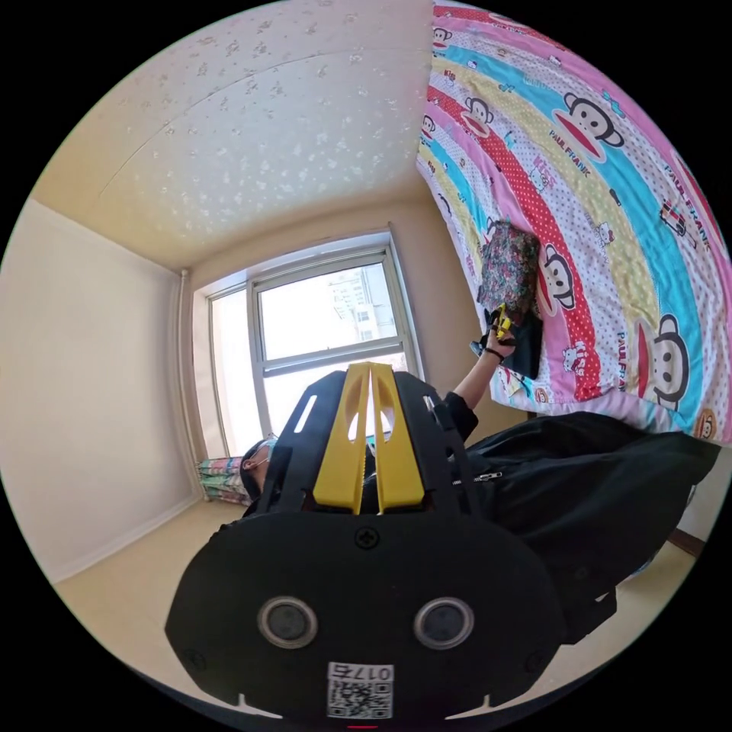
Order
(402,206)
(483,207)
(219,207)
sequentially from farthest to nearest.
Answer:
(402,206)
(219,207)
(483,207)

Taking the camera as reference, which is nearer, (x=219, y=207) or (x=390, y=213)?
(x=219, y=207)

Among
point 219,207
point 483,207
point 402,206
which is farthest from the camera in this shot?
point 402,206

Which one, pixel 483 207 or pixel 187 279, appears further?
pixel 187 279

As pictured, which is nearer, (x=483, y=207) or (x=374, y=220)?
(x=483, y=207)

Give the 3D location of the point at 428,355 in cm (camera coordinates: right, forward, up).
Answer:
(44.8, 143.9, 11.4)

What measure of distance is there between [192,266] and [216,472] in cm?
197.1

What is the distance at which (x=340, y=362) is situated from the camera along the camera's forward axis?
5.611 feet

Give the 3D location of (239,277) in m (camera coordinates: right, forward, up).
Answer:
(-1.138, 1.647, 0.866)

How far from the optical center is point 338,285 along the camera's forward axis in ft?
5.750

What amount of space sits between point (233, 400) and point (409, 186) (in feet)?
8.022

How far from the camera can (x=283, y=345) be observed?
1775 mm

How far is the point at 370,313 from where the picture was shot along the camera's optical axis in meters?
1.723

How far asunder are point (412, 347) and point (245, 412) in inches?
63.57

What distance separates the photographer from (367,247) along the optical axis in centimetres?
166.0

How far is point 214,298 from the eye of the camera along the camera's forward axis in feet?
5.856

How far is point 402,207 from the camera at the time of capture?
1477 mm

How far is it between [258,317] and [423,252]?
4.941 feet

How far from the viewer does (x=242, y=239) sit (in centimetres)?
150.2

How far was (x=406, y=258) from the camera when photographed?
57.61 inches

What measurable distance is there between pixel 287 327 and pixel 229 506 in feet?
5.568

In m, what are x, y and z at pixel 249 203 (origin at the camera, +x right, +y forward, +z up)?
(-0.840, 1.147, 1.244)

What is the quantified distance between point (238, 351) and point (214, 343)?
0.990 ft
